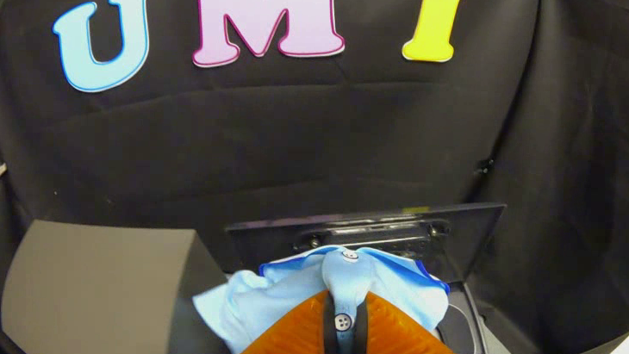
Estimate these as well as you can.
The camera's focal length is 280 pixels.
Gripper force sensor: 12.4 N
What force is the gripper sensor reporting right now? The gripper force sensor reads 12.4 N.
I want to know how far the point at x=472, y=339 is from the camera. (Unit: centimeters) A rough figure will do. about 37 cm
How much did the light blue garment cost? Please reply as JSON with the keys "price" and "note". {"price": null, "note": "The photo doesn't show what the garment cost, so I can't tell."}
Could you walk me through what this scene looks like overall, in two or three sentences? A piece of light blue, buttoned clothing with darker blue trim sits at the bottom of the view, where the orange fingers of the gripper are. Behind it is a black object with a raised panel, and a dark grey boxy shape stands on the left. Black cloth covers the background, with large colourful letters along the top.
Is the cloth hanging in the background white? No, the cloth in the background is black.
